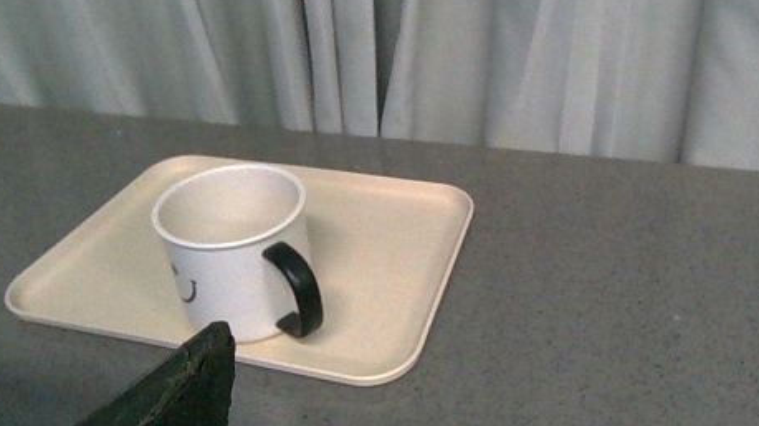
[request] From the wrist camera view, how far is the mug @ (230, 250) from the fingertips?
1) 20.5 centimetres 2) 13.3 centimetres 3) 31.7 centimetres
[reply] 3) 31.7 centimetres
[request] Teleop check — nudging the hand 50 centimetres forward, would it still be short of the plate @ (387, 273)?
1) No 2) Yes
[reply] 1) No
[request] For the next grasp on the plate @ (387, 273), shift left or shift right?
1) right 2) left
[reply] 2) left
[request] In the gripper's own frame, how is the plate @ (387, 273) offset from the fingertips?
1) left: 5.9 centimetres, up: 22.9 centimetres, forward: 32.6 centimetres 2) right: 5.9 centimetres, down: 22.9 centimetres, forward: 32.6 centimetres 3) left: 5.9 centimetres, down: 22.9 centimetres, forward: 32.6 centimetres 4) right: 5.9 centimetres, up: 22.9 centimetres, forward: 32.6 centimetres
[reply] 3) left: 5.9 centimetres, down: 22.9 centimetres, forward: 32.6 centimetres
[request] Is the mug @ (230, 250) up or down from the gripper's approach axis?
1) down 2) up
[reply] 1) down
